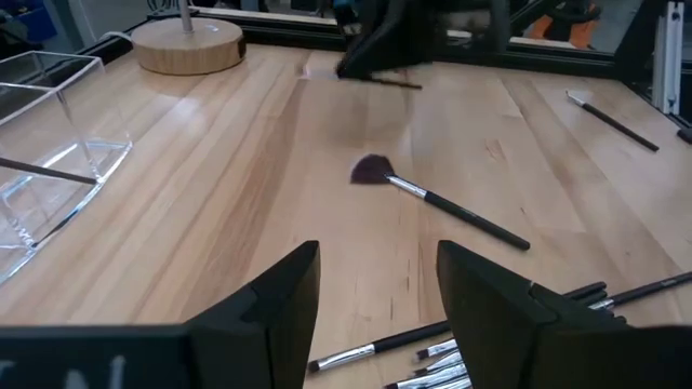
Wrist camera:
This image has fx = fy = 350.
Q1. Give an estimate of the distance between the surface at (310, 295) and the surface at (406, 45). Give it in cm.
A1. 25.0 cm

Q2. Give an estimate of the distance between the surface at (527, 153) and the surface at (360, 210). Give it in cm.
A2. 19.3 cm

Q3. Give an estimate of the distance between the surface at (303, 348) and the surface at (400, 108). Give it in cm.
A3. 35.4 cm

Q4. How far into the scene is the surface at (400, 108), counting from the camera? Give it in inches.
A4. The camera is 15.8 in from the surface at (400, 108).

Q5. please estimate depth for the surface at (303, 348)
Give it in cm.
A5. About 8.4 cm from the camera.

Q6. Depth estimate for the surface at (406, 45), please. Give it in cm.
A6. Approximately 28.3 cm.

